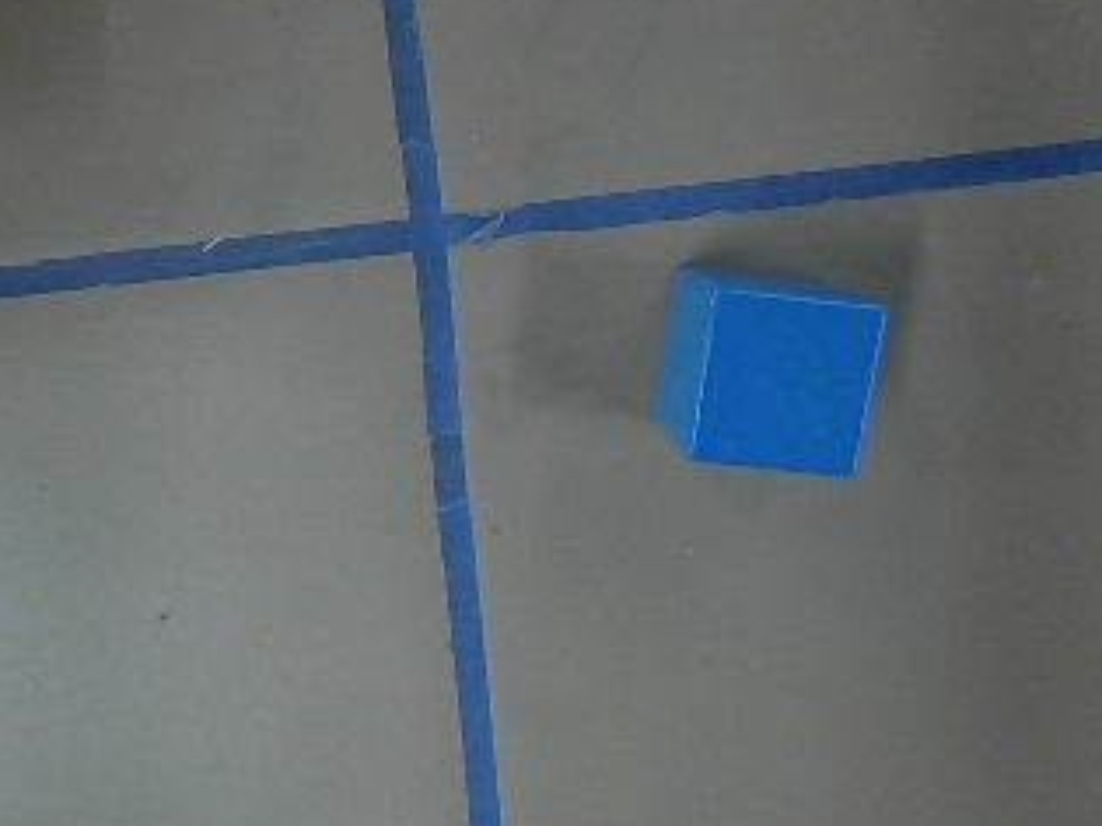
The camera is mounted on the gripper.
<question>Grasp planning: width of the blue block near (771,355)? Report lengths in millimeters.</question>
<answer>I'd estimate 60 millimeters.</answer>
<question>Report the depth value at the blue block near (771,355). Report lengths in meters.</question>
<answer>I'd estimate 0.450 meters.</answer>
